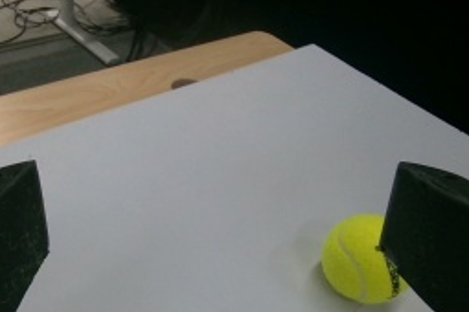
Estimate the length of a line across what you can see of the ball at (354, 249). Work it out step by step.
Physical span ≈ 6.4 cm
Opposite edges: (344, 218), (373, 303)
Span in pixels = √((373 - 344)² + (303 - 218)²) = 90 px
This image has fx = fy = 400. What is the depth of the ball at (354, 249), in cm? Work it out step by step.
Distance from the camera = focal length · physical span / span in pixels = 400 · 6.4 / 90 = 28.4 cm
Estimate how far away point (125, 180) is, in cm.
35.2
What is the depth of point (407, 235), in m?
0.09
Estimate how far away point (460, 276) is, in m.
0.08
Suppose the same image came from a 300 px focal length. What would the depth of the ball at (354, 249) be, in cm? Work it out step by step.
Distance from the camera = focal length · physical span / span in pixels = 300 · 6.4 / 90 = 21.3 cm
